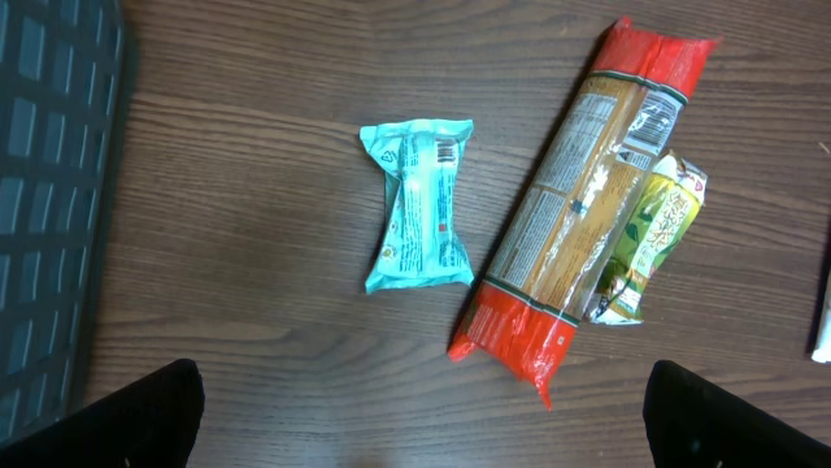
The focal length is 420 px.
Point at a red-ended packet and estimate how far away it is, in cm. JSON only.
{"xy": [521, 320], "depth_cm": 29.7}
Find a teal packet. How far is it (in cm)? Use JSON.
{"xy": [417, 147], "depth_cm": 30.2}
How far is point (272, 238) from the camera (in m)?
0.323
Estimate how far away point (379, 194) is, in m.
0.332
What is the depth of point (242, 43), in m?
0.319
